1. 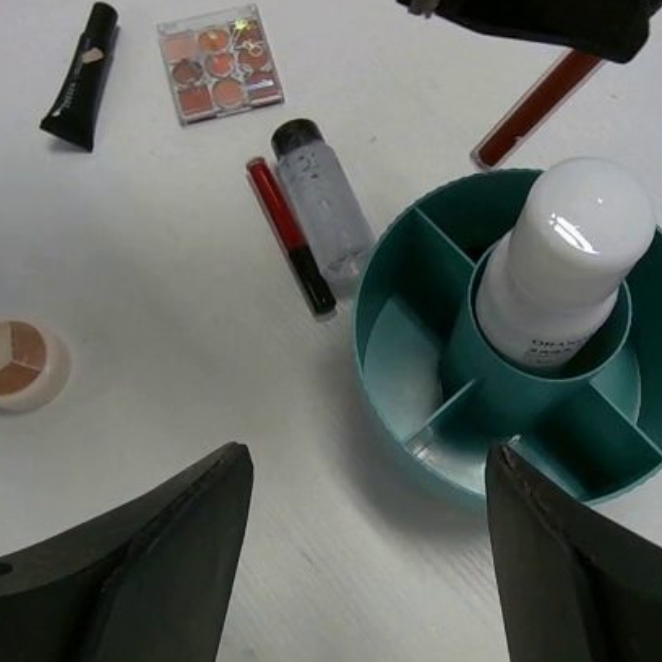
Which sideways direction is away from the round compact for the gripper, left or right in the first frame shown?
Right.
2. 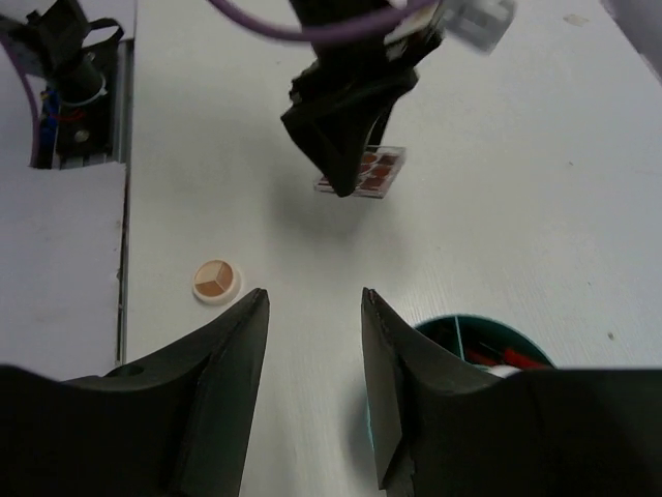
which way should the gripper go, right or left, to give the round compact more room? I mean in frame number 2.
Right.
